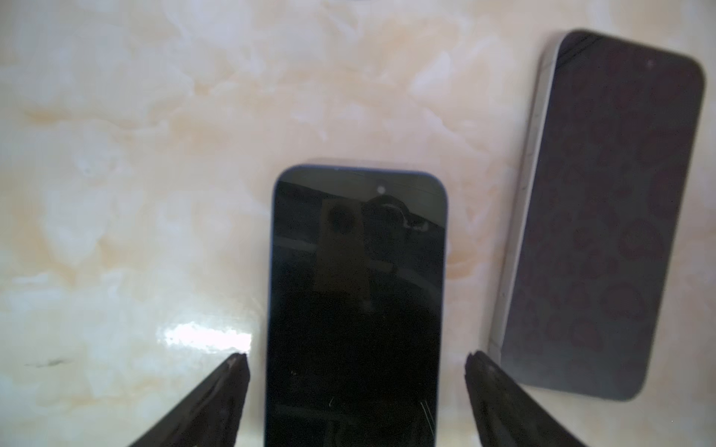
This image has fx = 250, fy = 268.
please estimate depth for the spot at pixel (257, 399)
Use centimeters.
In camera coordinates, the spot at pixel (257, 399) has a depth of 11 cm.

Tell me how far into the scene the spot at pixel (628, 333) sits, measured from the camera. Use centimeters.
The estimated depth of the spot at pixel (628, 333) from the camera is 11 cm.

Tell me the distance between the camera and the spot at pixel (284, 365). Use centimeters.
The distance between the camera and the spot at pixel (284, 365) comes out to 10 cm.

